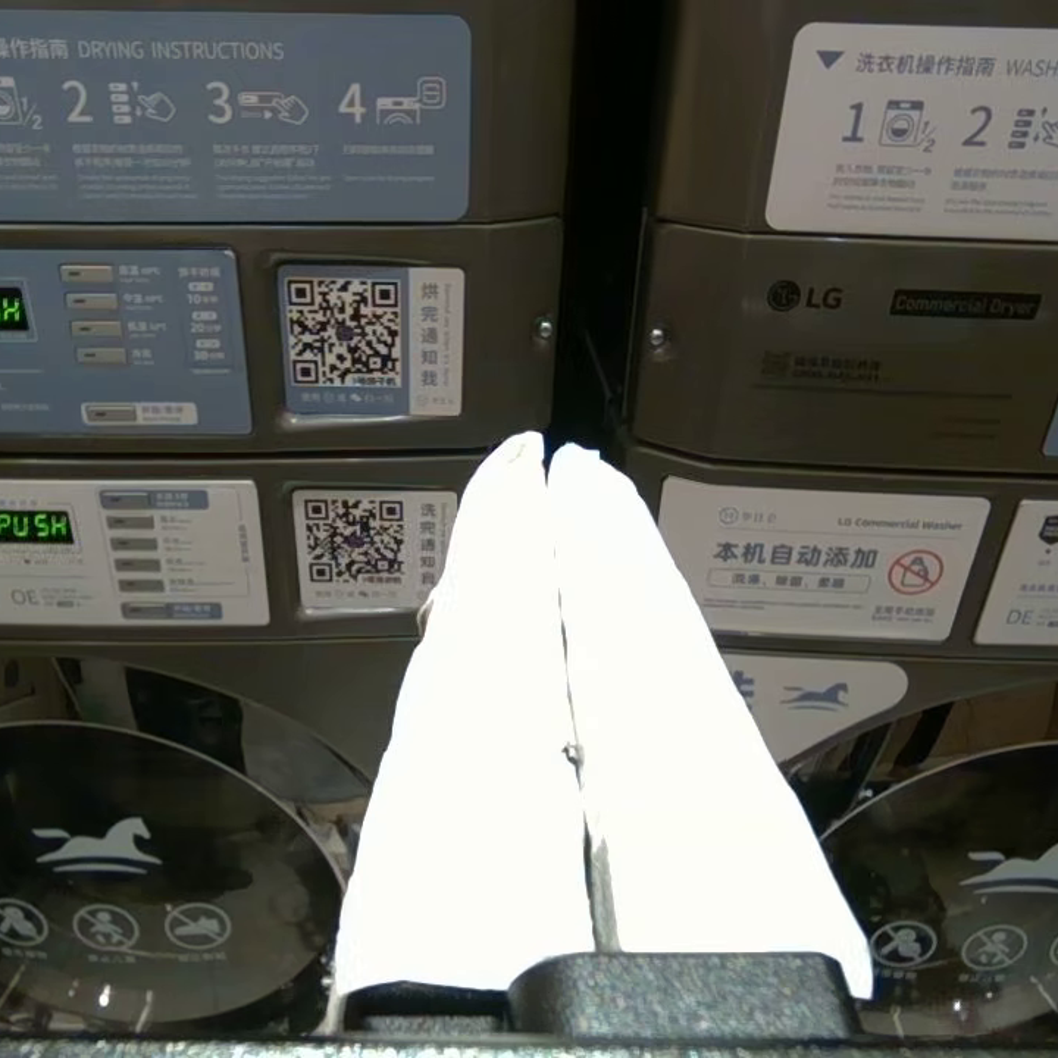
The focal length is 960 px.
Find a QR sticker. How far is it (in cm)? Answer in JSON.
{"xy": [343, 310], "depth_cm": 52.9}
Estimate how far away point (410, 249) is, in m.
0.511
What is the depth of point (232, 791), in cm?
72.9
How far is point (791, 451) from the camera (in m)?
0.559
